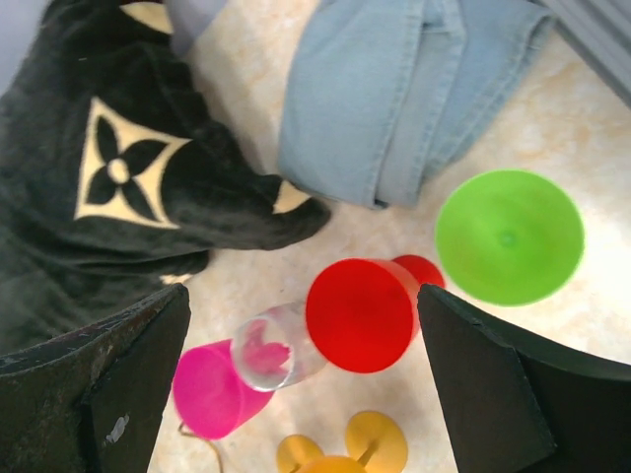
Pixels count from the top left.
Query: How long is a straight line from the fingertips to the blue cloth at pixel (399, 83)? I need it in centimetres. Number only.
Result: 31.5
